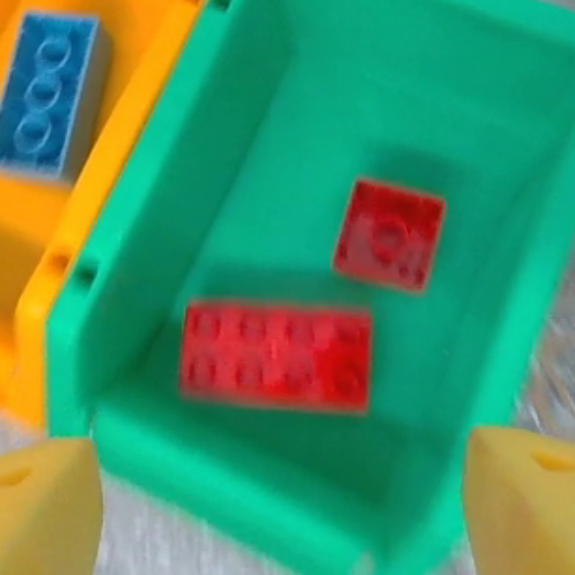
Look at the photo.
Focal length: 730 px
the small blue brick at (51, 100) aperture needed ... 36 millimetres.
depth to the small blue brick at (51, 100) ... 284 millimetres.
